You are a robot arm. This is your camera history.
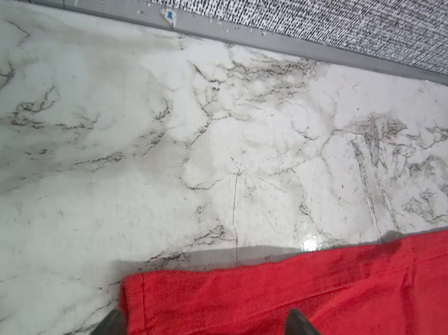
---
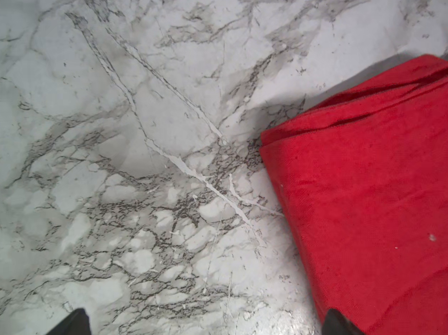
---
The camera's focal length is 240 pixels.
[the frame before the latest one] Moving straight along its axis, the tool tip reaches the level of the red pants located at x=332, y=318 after eighty-three millimetres.
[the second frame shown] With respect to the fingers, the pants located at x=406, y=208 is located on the right.
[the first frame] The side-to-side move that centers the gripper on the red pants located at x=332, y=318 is one hundred twenty-two millimetres right.
